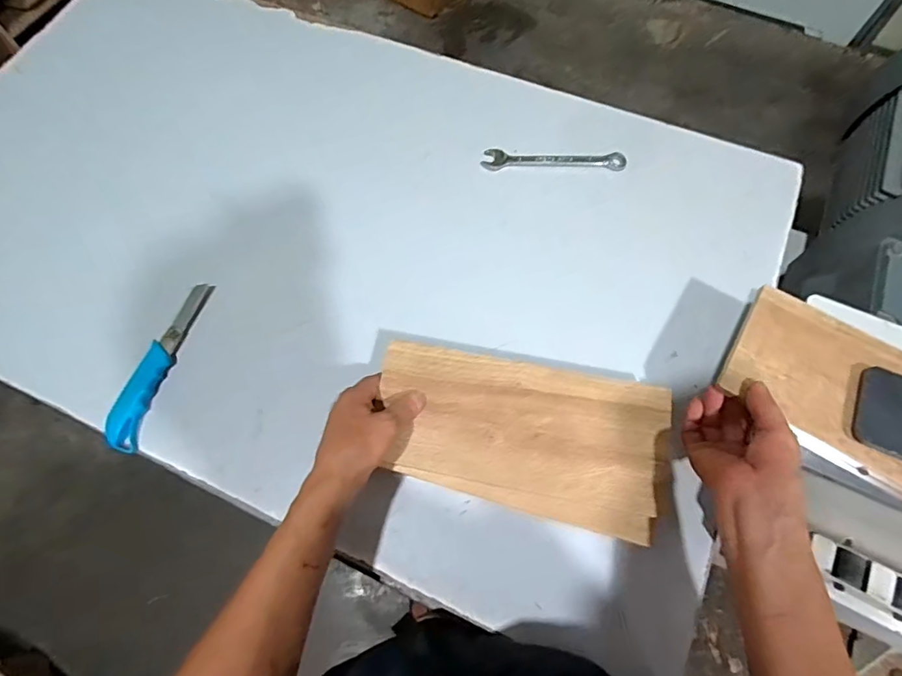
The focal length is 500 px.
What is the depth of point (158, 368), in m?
0.590
